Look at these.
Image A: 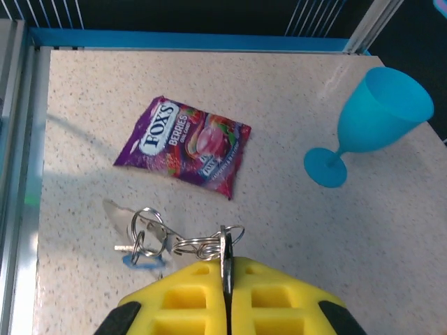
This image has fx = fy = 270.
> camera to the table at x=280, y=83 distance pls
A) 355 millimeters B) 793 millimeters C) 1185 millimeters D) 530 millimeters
D
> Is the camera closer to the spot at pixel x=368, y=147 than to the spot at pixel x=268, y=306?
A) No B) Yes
A
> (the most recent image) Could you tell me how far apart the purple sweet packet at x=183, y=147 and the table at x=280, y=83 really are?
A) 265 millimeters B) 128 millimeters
A
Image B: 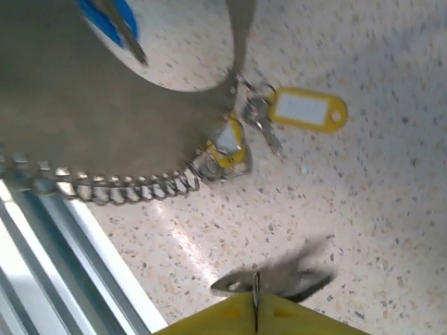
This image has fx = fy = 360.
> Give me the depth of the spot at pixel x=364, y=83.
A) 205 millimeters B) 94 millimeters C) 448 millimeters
A
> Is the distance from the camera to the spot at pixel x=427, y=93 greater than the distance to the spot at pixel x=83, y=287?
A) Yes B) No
B
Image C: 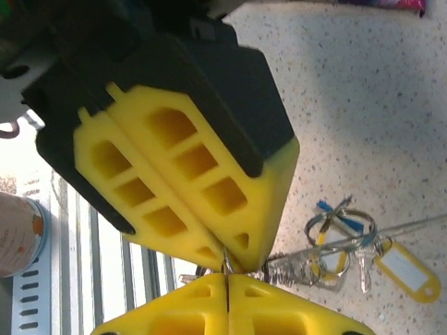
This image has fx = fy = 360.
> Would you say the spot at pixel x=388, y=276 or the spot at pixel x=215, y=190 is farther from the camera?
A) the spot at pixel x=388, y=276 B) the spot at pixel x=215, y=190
A
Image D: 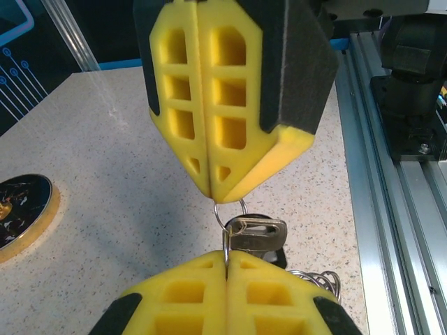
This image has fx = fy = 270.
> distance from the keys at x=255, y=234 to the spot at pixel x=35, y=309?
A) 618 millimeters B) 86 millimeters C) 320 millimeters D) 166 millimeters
C
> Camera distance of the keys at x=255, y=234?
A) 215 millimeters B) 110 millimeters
B
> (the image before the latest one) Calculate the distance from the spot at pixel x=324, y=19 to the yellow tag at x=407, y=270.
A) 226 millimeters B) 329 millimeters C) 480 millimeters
A
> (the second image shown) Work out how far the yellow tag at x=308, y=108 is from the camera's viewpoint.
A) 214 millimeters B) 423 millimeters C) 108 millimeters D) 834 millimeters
A
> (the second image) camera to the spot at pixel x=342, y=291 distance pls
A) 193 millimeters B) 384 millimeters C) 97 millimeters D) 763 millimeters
A
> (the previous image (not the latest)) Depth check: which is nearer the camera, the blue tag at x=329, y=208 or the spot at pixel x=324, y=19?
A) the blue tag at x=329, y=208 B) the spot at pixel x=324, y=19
A
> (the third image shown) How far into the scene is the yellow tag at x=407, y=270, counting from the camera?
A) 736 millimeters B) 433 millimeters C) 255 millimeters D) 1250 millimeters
C
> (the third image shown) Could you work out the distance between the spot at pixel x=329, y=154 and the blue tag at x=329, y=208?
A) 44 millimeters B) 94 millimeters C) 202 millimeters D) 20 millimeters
A
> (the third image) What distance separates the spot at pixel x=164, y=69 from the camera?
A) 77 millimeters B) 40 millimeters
A
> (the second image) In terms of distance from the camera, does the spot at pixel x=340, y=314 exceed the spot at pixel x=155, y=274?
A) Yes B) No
B
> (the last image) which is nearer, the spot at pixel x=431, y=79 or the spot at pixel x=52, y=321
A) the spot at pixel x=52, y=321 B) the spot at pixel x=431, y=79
A
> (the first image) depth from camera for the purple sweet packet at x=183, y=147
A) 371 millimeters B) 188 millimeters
A
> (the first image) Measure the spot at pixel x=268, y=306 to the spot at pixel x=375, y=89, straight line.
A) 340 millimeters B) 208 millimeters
A
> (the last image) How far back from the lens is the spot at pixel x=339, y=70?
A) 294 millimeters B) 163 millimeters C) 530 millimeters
C
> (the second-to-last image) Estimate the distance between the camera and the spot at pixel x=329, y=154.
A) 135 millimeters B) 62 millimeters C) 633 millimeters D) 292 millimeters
D
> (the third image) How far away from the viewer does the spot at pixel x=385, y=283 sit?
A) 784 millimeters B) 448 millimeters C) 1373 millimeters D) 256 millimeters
D
